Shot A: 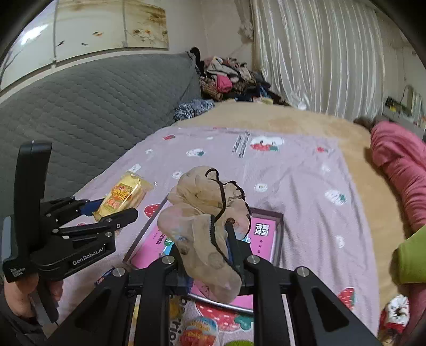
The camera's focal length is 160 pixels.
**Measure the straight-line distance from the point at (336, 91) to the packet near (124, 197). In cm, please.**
271.6

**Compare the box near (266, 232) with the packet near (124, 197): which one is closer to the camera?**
packet

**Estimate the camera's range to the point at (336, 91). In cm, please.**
153.6

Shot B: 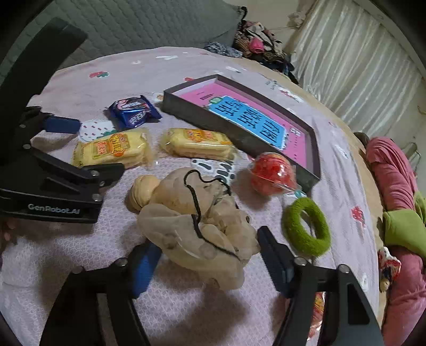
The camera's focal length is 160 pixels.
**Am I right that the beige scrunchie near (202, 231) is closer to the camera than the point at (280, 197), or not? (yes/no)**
Yes.

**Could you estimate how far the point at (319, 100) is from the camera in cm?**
178.2

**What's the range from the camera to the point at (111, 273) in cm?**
6.2

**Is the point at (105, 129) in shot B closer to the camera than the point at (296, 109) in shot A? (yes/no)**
Yes.

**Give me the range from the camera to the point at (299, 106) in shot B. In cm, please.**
53.7

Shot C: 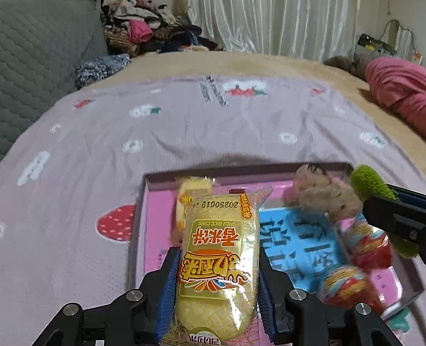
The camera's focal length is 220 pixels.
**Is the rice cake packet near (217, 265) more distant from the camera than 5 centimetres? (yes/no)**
Yes.

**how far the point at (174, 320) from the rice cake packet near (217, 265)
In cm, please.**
3.2

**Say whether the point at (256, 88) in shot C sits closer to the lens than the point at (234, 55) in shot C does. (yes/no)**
Yes.

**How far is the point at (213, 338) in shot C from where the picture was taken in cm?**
7.2

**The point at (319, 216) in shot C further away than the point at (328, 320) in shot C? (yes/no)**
Yes.

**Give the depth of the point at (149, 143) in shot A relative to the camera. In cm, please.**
76.8

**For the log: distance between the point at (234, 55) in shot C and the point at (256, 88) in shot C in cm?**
69.7

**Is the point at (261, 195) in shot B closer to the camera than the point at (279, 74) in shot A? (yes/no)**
Yes.

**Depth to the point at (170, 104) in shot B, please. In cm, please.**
24.8

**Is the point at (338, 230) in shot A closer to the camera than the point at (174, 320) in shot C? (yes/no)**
No.

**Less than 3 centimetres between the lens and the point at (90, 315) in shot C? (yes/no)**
No.

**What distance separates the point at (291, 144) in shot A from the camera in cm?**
63.5

